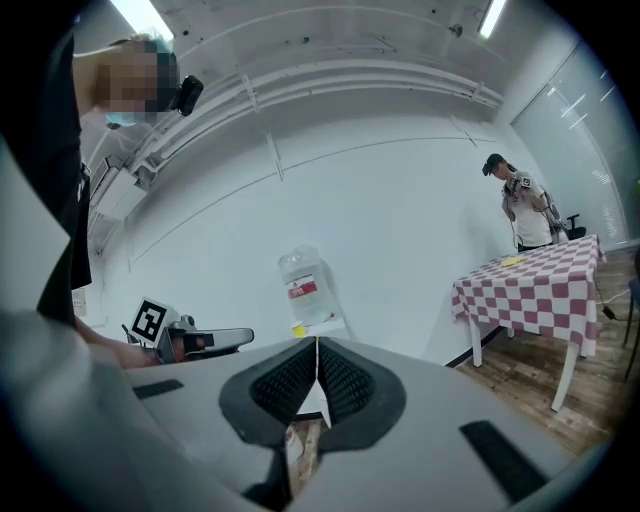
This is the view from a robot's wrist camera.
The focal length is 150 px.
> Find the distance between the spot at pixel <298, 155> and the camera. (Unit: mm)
1223 mm
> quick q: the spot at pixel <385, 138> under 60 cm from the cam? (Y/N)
N
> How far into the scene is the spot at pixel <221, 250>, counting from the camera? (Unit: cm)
117.3 cm
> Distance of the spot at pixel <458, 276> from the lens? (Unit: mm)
961 mm
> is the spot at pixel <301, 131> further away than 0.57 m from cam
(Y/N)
Y
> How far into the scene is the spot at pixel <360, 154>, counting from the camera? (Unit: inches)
46.2 in
